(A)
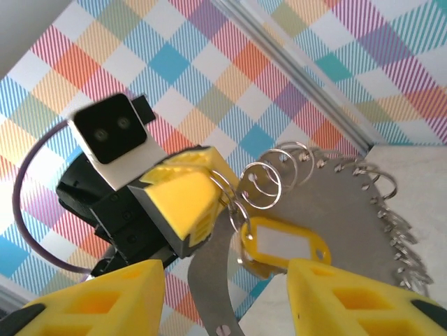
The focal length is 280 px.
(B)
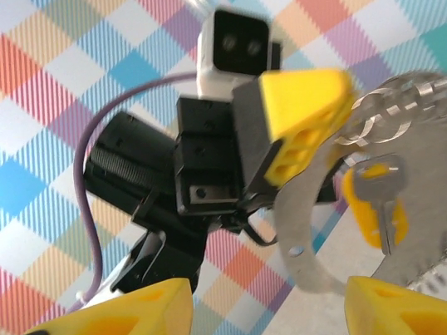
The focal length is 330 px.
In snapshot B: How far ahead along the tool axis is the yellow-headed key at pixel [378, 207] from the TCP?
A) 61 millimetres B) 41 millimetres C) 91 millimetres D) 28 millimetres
A
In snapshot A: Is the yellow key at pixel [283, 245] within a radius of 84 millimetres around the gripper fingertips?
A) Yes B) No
A
